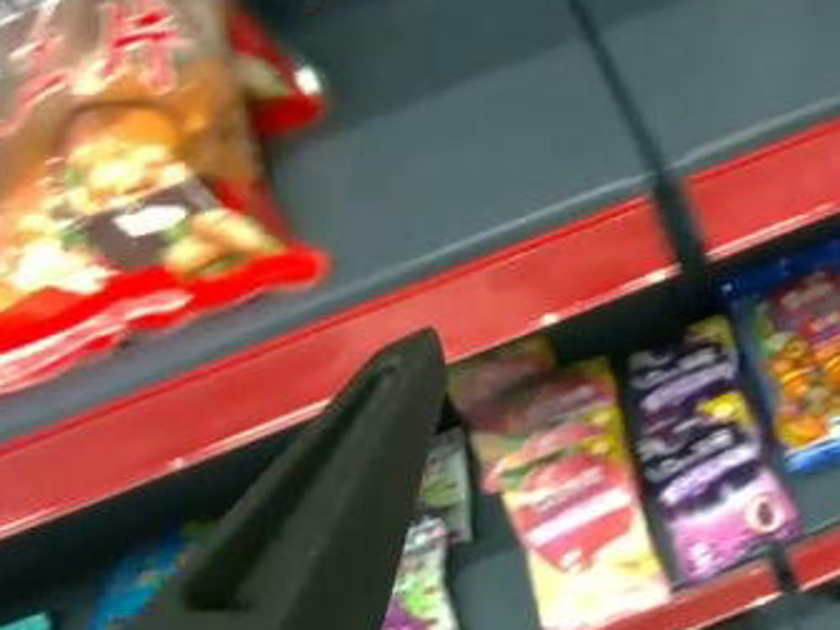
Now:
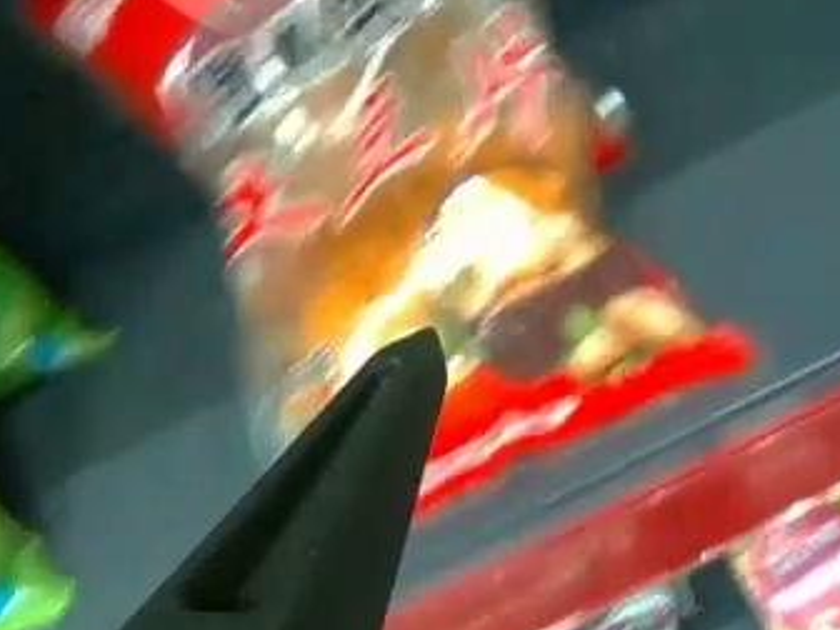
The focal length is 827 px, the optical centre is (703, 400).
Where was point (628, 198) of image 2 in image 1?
[305, 149]
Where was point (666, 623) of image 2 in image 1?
[436, 545]
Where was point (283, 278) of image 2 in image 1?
out of view
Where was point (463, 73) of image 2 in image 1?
[105, 31]
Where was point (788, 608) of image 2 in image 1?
[543, 541]
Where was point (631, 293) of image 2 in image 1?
[214, 212]
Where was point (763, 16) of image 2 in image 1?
[466, 11]
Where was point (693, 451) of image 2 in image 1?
[257, 337]
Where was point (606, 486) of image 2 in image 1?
[188, 358]
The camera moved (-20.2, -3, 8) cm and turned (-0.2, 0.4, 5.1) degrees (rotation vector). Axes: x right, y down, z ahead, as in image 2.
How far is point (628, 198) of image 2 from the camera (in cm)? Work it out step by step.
In image 1: (305, 149)
Lens distortion: small
Without the rotation = (305, 149) rotated by (0.2, -0.4, -5.1) degrees = (276, 182)
Shift in x = 276 − 628 = -352 px
Pixels from centre = 276 − 703 = -427 px
Depth = (focal length × move right − pixels from centre × move ahead) ÷ shift = (827 × (-20.2) − (-427) × 8) ÷ (-352) = (-16705.4 − (-3416)) ÷ (-352) = -13289.4 ÷ (-352) = 37.8 cm
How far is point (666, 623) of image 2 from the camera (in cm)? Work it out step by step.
In image 1: (436, 545)
Lens distortion: small
Without the rotation = (436, 545) rotated by (0.2, -0.4, -5.1) degrees = (444, 566)
Shift in x = 444 − 666 = -222 px
Pixels from centre = 444 − 703 = -259 px
Depth = (focal length × move right − pixels from centre × move ahead) ÷ shift = (827 × (-20.2) − (-259) × 8) ÷ (-222) = (-16705.4 − (-2072)) ÷ (-222) = -14633.4 ÷ (-222) = 65.9 cm
